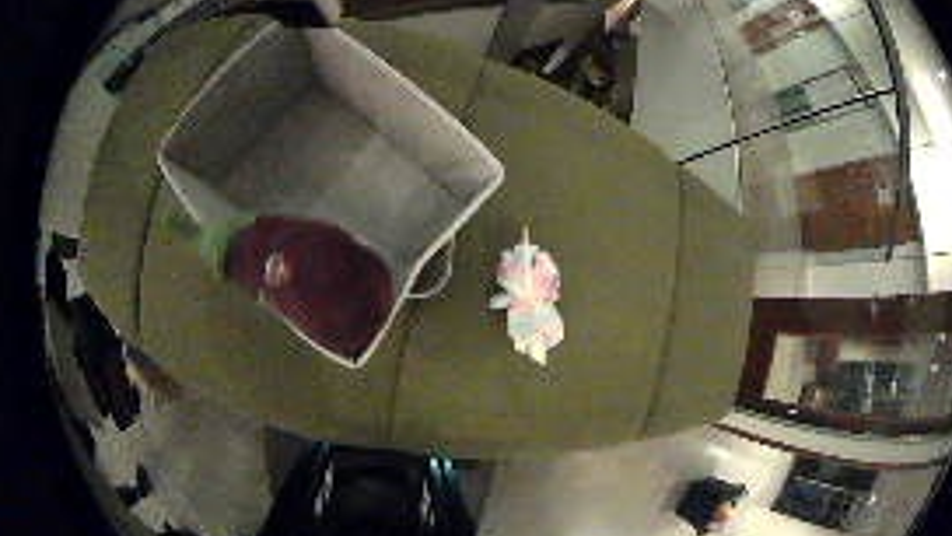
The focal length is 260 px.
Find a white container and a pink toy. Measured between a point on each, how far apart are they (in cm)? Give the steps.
White container: pixel (428, 155), depth ~ 31.2 cm
Pink toy: pixel (526, 296), depth ~ 33.9 cm
Difference in the image plane ~ 21.9 cm
Depth difference = 33.9 - 31.2 = 2.7 cm
Distance = sqrt(difference in the image plane**2 + depth difference**2) = sqrt(21.9**2 + 2.7**2) = 22.1 cm
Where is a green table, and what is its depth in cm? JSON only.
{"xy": [621, 239], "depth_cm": 51.3}
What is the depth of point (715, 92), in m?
1.985
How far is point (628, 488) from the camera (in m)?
1.132
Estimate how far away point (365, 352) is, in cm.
19.8
